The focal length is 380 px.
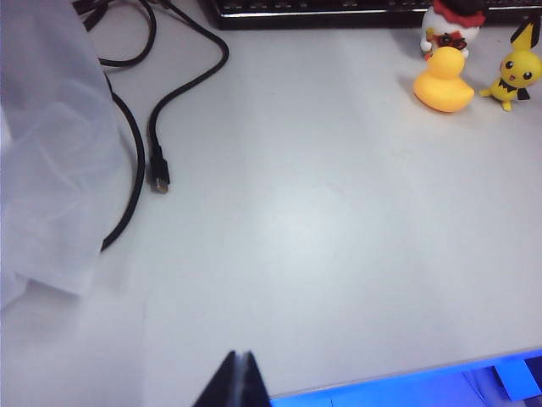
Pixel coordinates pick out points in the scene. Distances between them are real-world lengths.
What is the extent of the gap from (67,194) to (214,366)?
0.13m

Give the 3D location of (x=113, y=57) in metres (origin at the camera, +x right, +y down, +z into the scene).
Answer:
(-0.127, -0.113, 0.298)

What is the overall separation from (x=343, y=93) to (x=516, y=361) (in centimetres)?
22.5

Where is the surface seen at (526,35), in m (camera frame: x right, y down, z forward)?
(0.213, -0.145, 0.330)

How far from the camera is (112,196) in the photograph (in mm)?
226

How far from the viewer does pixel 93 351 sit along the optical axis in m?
0.17

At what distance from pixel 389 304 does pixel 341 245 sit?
0.04 metres

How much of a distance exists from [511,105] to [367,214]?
0.724 ft

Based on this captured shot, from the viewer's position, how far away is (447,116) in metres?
0.33

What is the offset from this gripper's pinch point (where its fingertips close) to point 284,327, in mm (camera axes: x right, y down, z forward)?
(12, 25, 102)

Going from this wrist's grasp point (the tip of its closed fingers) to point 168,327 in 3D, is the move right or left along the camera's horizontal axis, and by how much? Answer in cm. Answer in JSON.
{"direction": "left", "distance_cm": 4.4}

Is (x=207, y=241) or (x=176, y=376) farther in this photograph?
(x=207, y=241)

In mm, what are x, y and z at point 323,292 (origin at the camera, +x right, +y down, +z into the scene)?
(25, 49, 213)

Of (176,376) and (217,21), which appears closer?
(176,376)

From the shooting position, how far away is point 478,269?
0.790ft

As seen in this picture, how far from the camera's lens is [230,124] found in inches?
10.98

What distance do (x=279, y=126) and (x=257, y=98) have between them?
3.3 cm

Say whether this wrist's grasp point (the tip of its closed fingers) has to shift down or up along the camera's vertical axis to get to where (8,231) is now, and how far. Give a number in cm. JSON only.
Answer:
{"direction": "up", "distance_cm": 2.4}

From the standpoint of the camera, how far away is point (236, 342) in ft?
0.62

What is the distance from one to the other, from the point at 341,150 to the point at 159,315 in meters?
0.17

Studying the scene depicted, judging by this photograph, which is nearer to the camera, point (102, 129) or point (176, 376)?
point (176, 376)

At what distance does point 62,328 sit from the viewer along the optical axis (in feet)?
0.58

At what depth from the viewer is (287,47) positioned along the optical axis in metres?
0.35

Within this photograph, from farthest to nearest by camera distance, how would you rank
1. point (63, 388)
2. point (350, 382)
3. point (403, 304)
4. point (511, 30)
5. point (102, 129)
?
point (511, 30), point (102, 129), point (403, 304), point (350, 382), point (63, 388)

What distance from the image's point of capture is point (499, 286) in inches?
9.30

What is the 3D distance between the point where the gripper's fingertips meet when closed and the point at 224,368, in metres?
0.009

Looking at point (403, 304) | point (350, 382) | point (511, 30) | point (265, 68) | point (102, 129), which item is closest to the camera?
point (350, 382)
